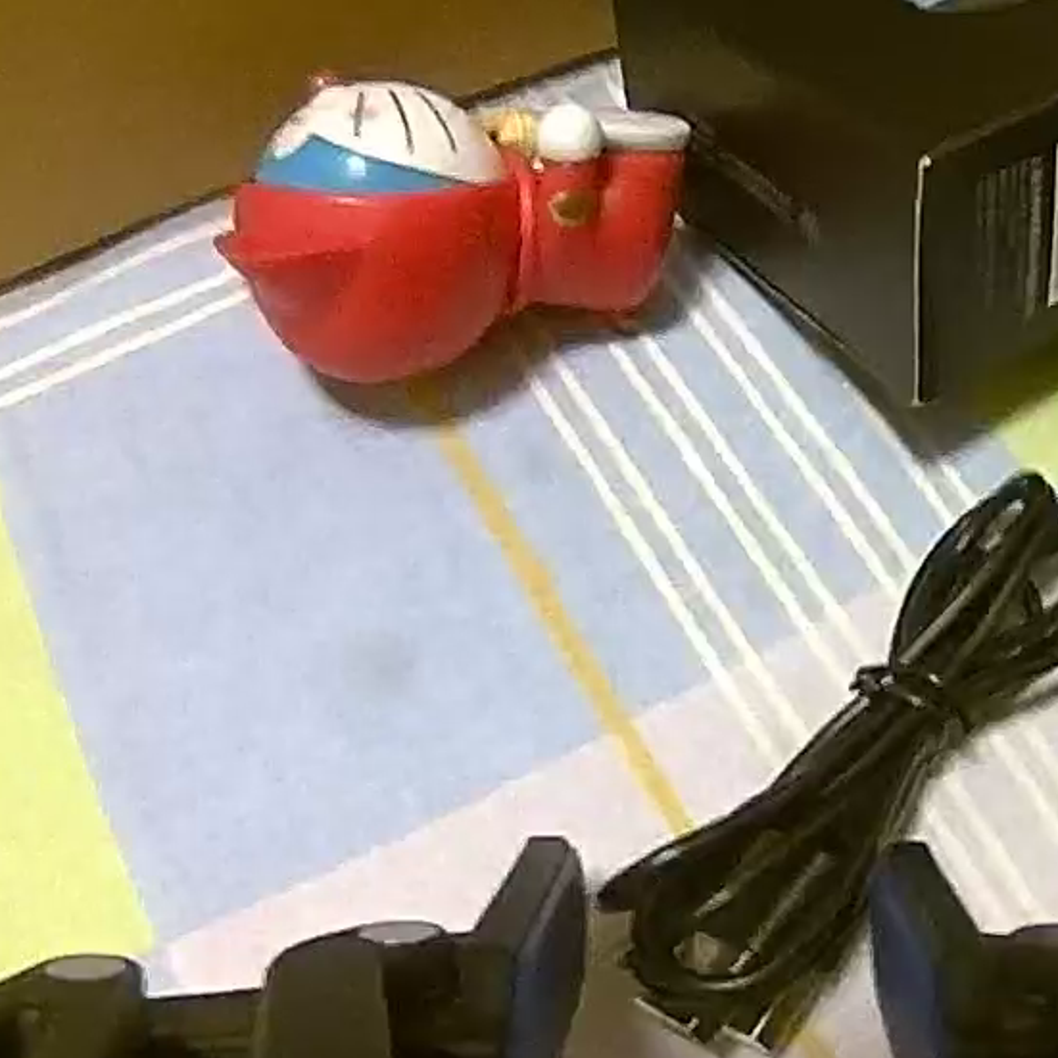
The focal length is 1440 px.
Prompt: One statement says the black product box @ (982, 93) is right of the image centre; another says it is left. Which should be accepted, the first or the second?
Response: The first.

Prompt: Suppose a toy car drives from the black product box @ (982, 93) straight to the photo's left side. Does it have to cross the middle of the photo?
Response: Yes.

